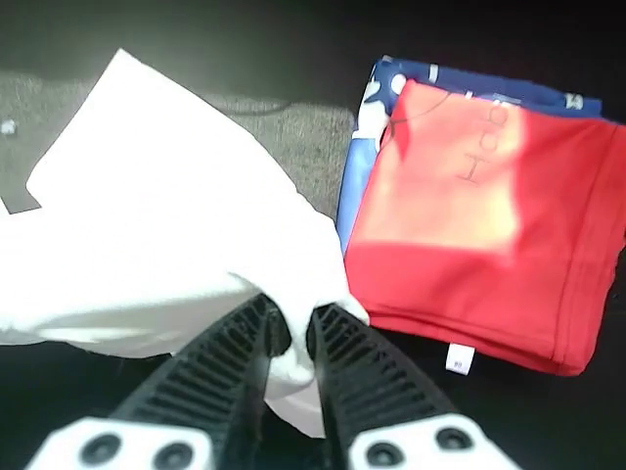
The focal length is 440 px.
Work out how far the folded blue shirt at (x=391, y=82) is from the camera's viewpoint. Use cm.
28.6

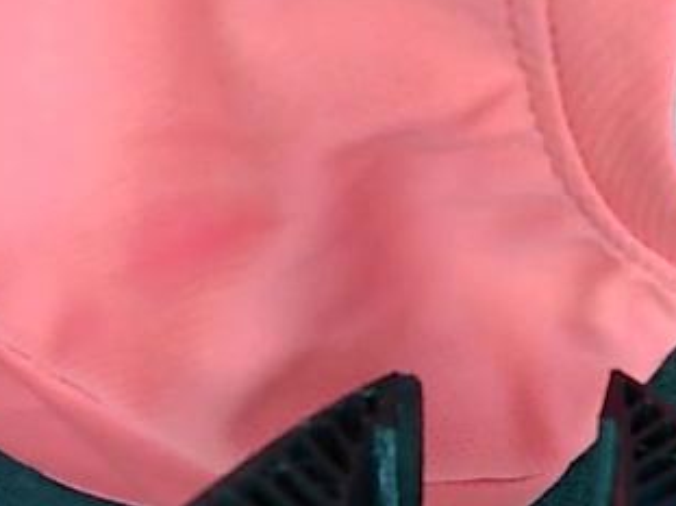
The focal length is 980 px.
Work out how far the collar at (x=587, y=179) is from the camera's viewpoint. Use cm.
12.7

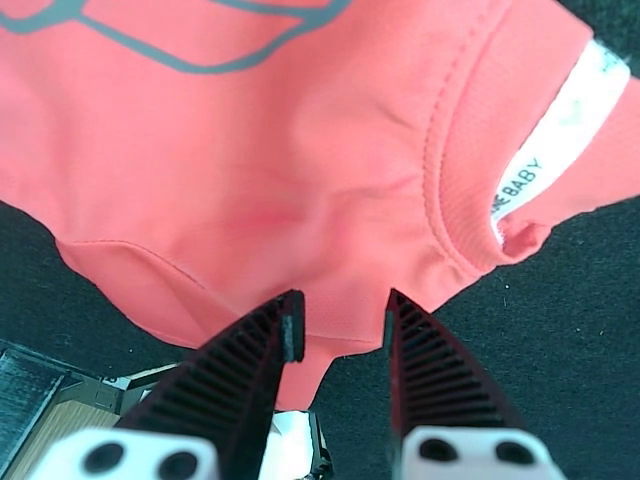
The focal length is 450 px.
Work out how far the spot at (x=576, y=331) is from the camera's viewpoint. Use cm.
19.5

